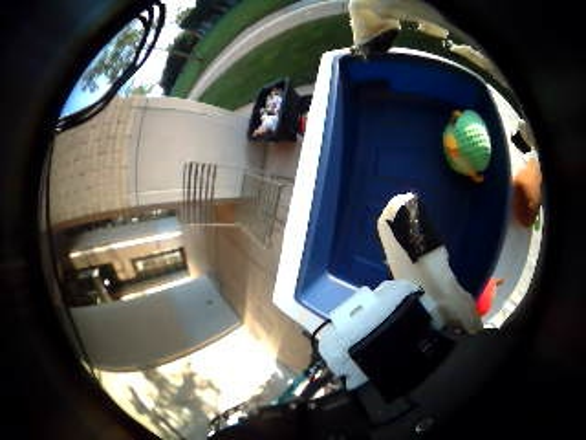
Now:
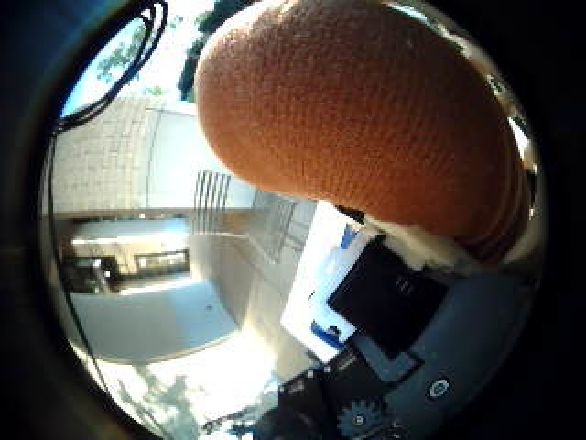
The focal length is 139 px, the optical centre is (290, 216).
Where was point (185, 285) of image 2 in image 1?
[184, 283]
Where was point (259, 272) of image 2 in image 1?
[253, 260]
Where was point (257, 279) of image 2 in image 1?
[252, 267]
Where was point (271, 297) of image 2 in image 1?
[268, 284]
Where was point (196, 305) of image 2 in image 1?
[197, 301]
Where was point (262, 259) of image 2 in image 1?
[255, 246]
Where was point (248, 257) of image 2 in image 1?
[241, 246]
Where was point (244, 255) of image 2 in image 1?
[237, 245]
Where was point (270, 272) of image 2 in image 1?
[263, 258]
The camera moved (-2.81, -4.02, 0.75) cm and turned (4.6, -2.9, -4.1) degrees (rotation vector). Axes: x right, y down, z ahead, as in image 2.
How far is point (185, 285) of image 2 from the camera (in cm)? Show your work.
In image 1: (184, 283)
Lens distortion: too large to triangulate
Depth ≈ 306.4 cm
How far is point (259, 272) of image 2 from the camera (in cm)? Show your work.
In image 1: (253, 260)
Lens distortion: small
Without the rotation = (253, 260) rotated by (-4.6, 2.9, 4.1) degrees = (256, 269)
Parallax in x = 256 - 259 = -3 px, too small to triangulate
Depth ≈ 183.8 cm
